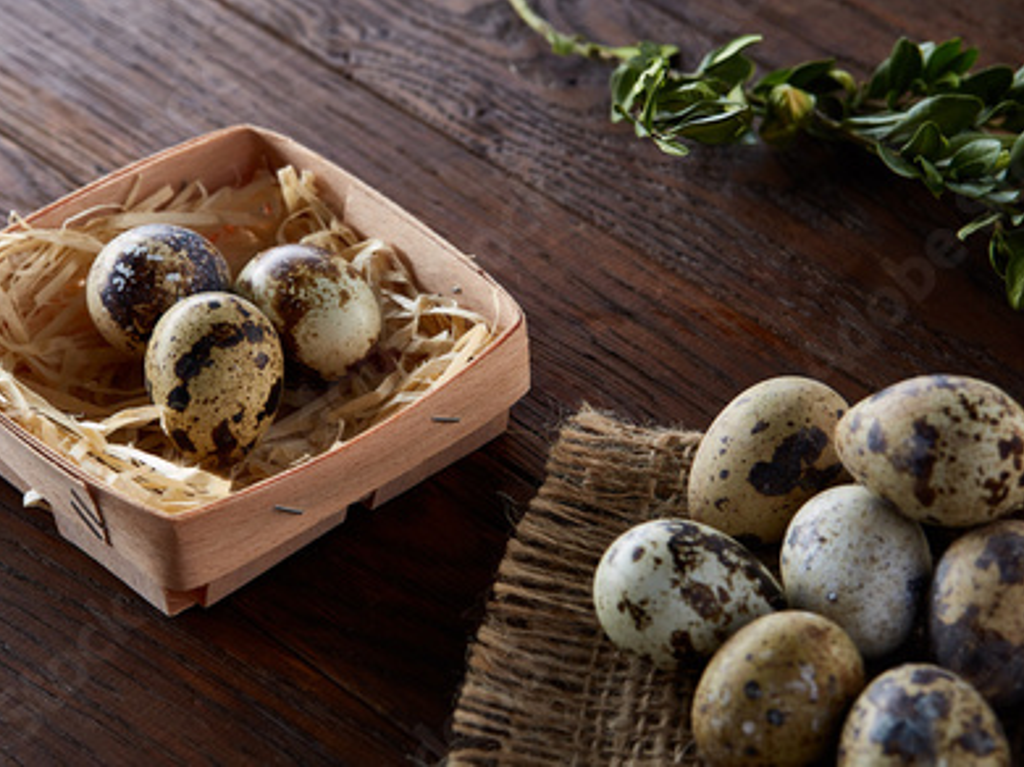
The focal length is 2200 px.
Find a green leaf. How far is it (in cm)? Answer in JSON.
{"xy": [938, 114], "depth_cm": 46.7}
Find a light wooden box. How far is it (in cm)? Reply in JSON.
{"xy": [274, 500], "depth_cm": 38.9}
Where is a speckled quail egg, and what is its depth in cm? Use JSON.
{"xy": [941, 450], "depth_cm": 36.4}
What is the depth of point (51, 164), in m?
0.51
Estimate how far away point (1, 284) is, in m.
0.44
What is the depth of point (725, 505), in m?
0.39
